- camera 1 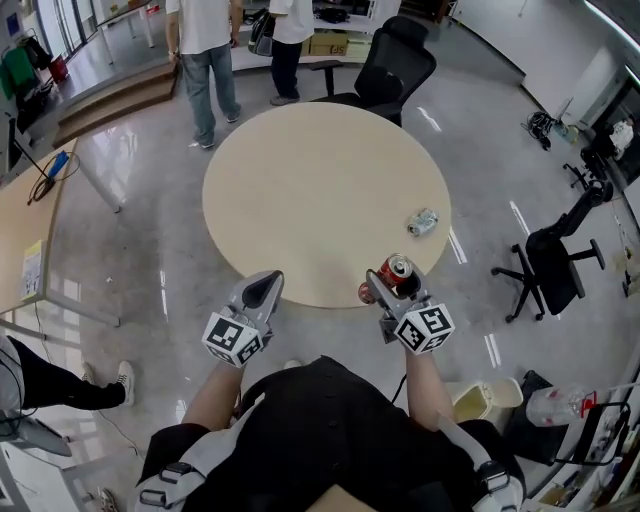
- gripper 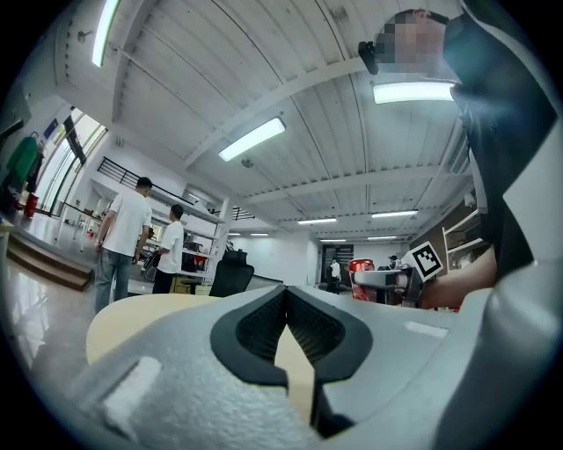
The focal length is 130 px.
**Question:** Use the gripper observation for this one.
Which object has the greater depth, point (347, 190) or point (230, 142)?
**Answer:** Point (347, 190)

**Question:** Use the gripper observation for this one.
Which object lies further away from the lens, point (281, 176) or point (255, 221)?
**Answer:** Point (255, 221)

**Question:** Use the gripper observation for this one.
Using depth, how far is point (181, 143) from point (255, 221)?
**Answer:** 3.82 meters

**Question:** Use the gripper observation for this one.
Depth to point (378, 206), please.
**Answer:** 3.22 meters

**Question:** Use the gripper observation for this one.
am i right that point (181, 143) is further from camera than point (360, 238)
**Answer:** No

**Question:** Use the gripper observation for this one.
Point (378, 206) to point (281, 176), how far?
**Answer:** 2.78 meters

